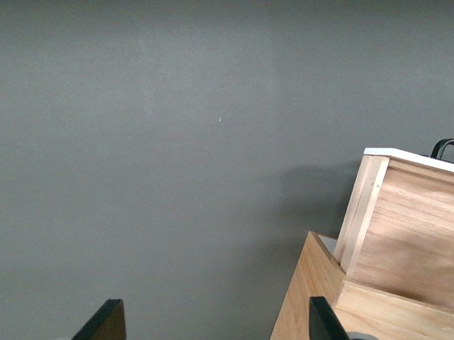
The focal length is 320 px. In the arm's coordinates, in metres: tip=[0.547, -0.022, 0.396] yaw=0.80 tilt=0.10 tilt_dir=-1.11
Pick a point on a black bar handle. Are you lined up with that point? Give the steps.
Black bar handle: at (443, 143)
Spot straight below the gripper: (240, 193)
Offset right in the picture ~ 0.263 m
Offset up in the picture ~ 0.084 m
Picture right, in the arm's axes = (cos(yaw), sin(yaw)) = (cos(0.80), sin(0.80)) = (0.697, 0.717)
Picture up, in the arm's axes = (-sin(yaw), cos(yaw)) = (-0.717, 0.697)
Move = offset right * picture right + offset up * picture up = 0.263 * (0.697, 0.717) + 0.084 * (-0.717, 0.697) = (0.123, 0.247) m
Goal = tip + move = (0.547, -0.022) + (0.123, 0.247) = (0.670, 0.225) m
Distance to move = sqrt(0.123**2 + 0.247**2) = 0.276 m
Lined up (within 0.02 m)? 0.276 >= 0.02, so no
